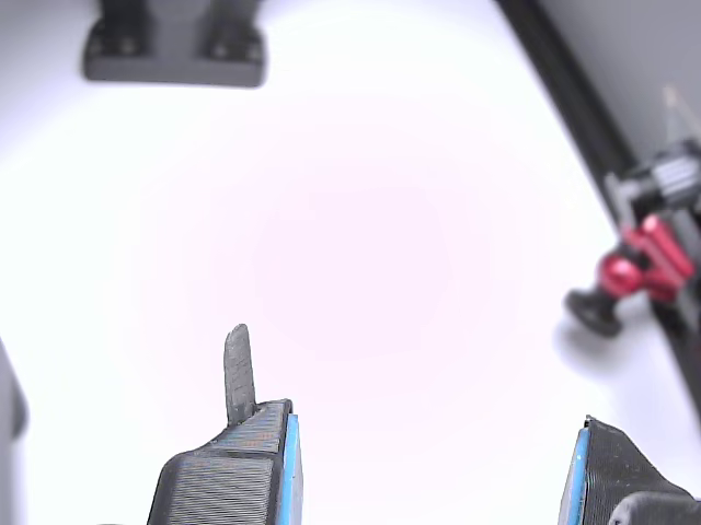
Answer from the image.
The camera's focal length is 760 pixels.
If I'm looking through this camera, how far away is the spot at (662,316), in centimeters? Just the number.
52.2
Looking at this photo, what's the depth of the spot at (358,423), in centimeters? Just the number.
41.2
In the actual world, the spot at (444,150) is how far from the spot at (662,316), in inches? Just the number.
8.4
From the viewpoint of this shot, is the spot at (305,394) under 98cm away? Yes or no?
yes
